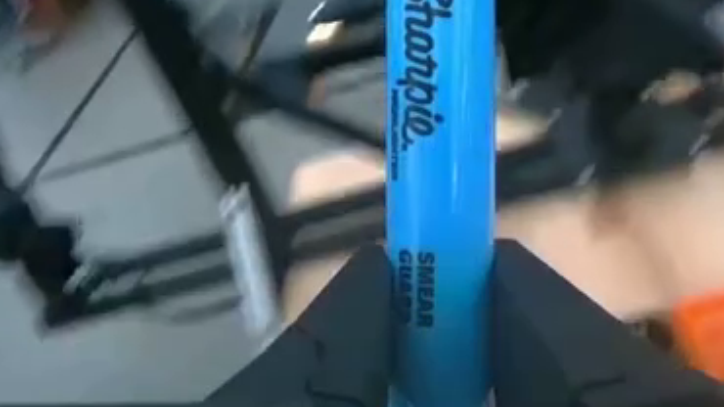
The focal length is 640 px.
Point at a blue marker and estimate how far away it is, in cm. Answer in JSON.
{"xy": [439, 14], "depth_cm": 9.4}
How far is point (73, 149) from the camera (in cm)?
323.3
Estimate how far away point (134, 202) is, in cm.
260.8
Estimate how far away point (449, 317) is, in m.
0.09
